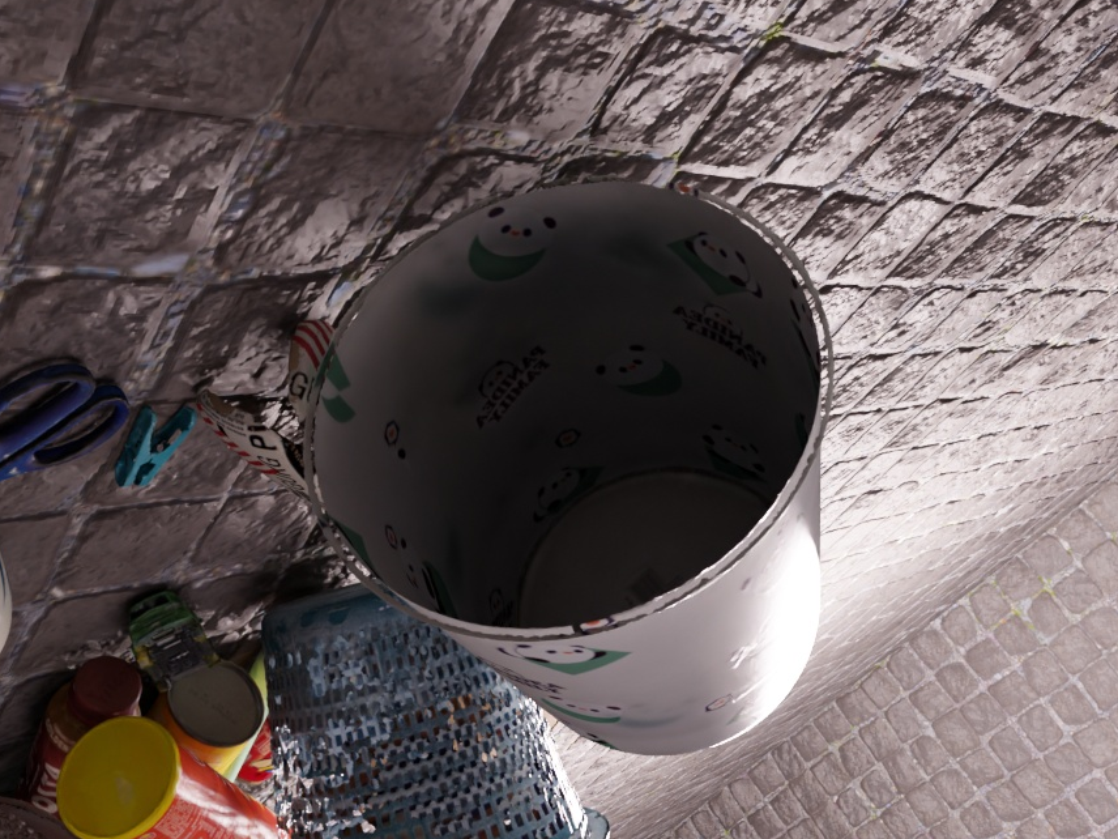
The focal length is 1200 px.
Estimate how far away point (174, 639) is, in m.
0.713
